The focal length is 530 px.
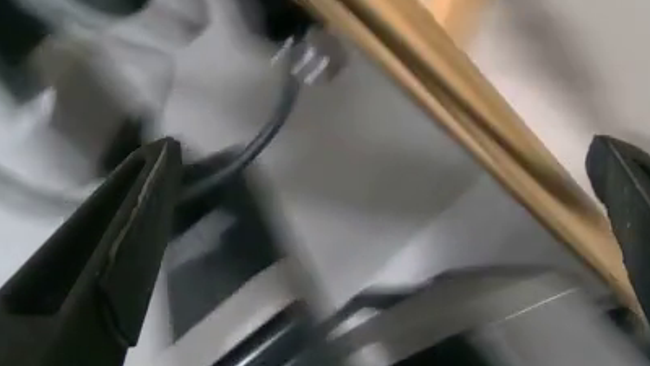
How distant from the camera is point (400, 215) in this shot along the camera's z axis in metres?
0.915

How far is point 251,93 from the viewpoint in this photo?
2.310ft

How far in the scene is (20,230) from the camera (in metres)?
0.683

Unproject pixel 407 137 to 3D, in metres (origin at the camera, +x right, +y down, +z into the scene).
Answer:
(0.128, -0.071, 0.819)

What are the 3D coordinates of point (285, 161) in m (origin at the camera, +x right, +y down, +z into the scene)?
(-0.058, -0.032, 0.783)

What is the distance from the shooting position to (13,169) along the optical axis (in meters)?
0.633

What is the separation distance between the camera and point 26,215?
0.675m

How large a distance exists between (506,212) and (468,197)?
3.11 inches

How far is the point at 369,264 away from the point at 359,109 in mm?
317

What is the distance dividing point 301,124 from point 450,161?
10.86 inches

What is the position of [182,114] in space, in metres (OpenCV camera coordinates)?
(-0.184, -0.089, 0.694)

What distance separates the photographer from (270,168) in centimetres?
78.0

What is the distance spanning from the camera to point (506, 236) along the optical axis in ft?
2.680

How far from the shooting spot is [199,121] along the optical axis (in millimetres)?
704

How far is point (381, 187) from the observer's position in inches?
34.16
